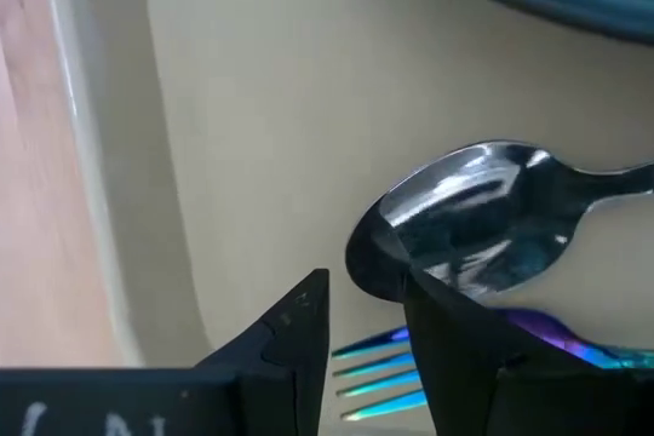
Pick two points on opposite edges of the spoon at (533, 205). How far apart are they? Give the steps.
Physical span: about 3.6 cm
Endpoints: (500, 140), (558, 254)
Apparent span = sqrt((558 - 500)^2 + (254 - 140)^2) = 128 px
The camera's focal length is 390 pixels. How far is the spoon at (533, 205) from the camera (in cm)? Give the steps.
Depth = focal length * physical span / apparent span = 390 * 3.6 / 128 = 11.0 cm
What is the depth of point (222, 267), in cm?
14.3
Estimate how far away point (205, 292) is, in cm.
14.4
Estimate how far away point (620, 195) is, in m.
0.102
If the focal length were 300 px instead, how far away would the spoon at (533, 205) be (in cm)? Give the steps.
Depth = focal length * physical span / apparent span = 300 * 3.6 / 128 = 8.4 cm
